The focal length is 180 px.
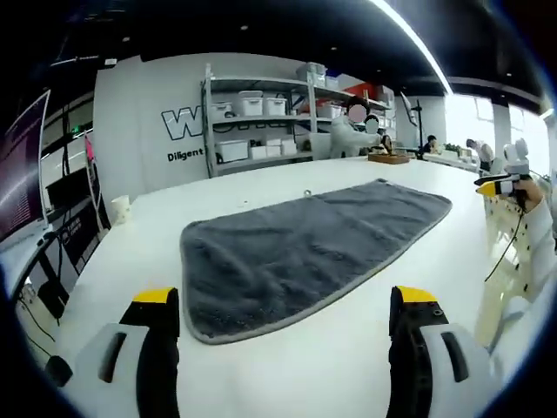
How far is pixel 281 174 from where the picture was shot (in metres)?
0.932

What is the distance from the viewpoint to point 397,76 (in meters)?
3.205

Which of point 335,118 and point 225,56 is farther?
point 225,56

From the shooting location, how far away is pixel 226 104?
195.5cm

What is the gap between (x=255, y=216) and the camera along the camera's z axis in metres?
0.421

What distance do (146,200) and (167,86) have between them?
224.6 centimetres

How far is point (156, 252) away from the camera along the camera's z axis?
298 mm

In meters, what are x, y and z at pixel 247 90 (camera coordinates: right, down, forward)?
(-0.531, -1.834, 2.388)

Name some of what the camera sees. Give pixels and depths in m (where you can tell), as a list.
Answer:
- grey towel (304,248): 0.286 m
- white counter (288,374)

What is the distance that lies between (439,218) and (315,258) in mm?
352

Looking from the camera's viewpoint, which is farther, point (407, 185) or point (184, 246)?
point (407, 185)

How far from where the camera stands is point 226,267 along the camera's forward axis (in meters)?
0.247

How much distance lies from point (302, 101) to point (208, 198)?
3.133 metres

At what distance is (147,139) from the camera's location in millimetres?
1885

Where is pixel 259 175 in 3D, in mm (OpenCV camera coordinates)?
(-117, -177, 960)

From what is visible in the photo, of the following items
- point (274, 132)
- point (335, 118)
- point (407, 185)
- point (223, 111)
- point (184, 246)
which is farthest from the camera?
point (274, 132)

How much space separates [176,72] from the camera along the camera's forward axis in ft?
5.888

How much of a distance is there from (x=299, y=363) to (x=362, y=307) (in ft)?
0.309
